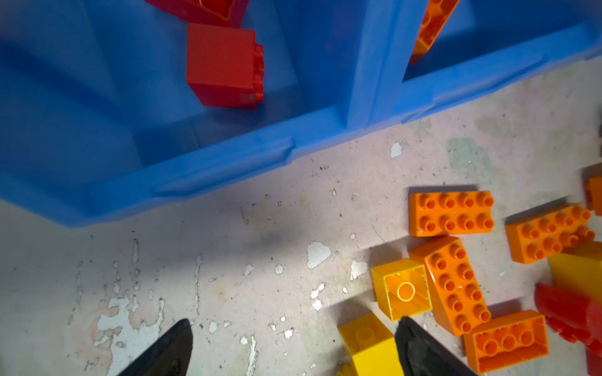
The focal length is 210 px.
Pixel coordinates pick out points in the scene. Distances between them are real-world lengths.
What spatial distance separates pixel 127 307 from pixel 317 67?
0.20 metres

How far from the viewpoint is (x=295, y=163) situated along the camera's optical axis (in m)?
0.16

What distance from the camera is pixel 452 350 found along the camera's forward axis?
0.583 ft

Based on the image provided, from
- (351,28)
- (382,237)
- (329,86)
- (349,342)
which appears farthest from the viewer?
(382,237)

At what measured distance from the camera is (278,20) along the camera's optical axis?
6.04 inches

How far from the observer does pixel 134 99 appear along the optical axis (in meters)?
0.15

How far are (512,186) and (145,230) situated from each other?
11.63 inches

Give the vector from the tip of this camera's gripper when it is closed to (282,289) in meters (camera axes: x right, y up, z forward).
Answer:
(-0.009, -0.013, 0.066)

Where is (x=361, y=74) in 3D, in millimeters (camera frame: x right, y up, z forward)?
(27, 48, 85)

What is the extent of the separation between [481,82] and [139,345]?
273 mm

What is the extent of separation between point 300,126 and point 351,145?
7.3 cm

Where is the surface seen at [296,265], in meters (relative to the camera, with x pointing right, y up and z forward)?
(0.002, -0.046, 0.162)

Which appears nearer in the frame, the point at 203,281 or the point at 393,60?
the point at 393,60

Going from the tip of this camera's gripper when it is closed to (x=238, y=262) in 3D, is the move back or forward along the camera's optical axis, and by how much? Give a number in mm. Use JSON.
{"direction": "forward", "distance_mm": 63}

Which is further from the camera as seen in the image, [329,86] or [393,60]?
[329,86]

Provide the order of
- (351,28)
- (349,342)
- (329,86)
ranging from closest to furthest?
1. (351,28)
2. (329,86)
3. (349,342)

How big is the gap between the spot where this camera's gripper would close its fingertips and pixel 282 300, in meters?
0.07

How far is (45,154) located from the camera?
3.51 inches

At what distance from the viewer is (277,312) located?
162 millimetres

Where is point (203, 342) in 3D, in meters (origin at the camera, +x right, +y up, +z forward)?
(-0.068, -0.098, 0.157)

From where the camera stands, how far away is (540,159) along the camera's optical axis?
18.1 cm

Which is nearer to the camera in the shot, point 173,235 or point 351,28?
point 351,28

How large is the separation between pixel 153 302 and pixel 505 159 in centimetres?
30.0

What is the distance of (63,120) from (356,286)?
20.2cm

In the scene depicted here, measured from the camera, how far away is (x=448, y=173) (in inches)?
6.82

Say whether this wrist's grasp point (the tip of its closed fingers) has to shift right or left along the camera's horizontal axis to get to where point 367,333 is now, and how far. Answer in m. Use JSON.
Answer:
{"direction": "right", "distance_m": 0.053}

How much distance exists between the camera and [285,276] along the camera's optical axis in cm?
16.2
